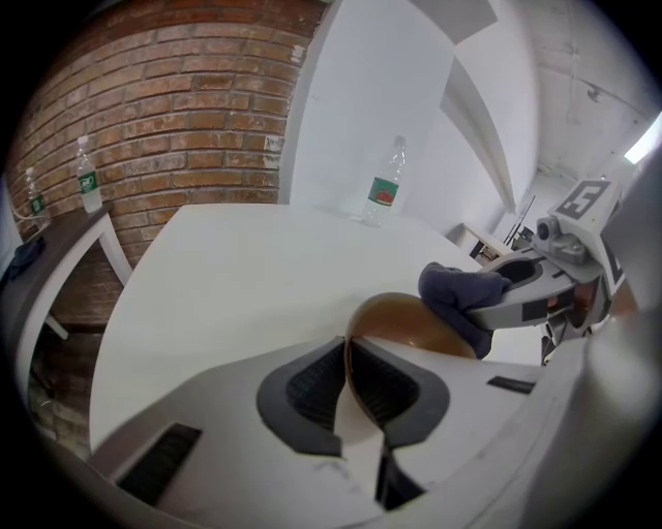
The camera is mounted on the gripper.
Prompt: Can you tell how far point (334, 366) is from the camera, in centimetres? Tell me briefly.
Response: 8.2 cm.

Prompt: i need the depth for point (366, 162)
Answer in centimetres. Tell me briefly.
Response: About 38.1 cm.

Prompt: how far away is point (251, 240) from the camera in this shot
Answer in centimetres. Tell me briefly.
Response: About 22.3 cm.

